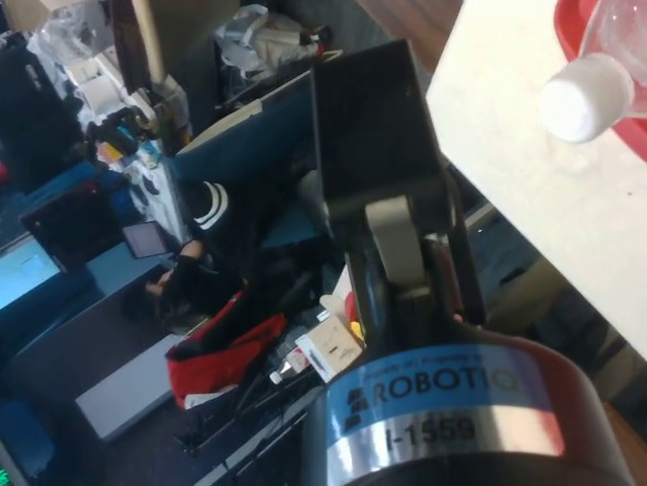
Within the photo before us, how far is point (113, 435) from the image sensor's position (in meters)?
4.315

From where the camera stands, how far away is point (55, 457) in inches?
155.39

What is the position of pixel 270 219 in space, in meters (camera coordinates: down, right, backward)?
(-0.120, -0.190, -2.112)

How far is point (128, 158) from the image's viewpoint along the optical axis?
224.1cm

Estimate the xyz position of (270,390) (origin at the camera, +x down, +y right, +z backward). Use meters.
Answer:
(0.912, -0.370, -4.122)

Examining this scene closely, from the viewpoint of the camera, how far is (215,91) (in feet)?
8.427

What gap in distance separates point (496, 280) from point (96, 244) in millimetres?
1857

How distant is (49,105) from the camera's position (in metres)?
2.592

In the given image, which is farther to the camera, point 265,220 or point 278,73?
point 278,73

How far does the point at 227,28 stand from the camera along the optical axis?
2188 millimetres

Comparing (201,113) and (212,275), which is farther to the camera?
(212,275)

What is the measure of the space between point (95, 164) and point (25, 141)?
2.236 ft

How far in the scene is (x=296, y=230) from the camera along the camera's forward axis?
2.139m

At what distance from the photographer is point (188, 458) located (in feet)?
13.546

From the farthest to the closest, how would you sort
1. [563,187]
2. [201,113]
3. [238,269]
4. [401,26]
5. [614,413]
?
[238,269] > [201,113] > [614,413] > [401,26] > [563,187]

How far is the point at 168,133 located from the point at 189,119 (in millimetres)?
165

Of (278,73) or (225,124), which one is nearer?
(225,124)

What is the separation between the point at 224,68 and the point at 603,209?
2128mm

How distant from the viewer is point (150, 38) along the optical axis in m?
1.603

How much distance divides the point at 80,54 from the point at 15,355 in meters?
3.133

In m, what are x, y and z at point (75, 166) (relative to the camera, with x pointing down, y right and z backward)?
(-0.396, -1.134, -2.807)

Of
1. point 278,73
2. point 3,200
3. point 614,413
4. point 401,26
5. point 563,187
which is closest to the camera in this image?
point 563,187

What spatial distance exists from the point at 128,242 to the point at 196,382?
848 millimetres
